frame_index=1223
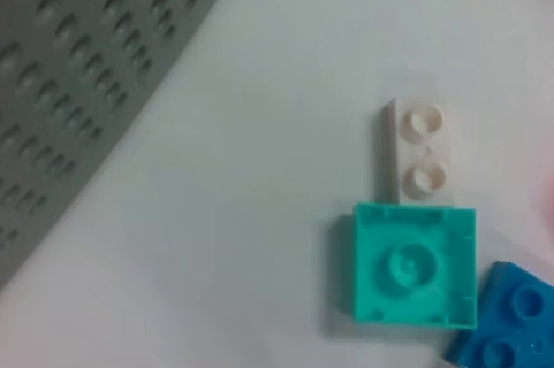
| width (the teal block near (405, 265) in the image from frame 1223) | 3cm. |
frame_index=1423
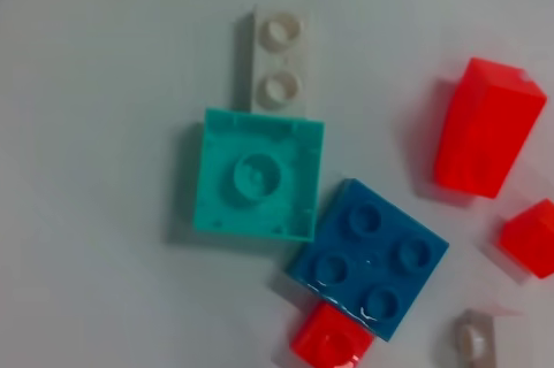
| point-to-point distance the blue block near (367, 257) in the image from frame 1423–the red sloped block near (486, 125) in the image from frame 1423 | 5cm. |
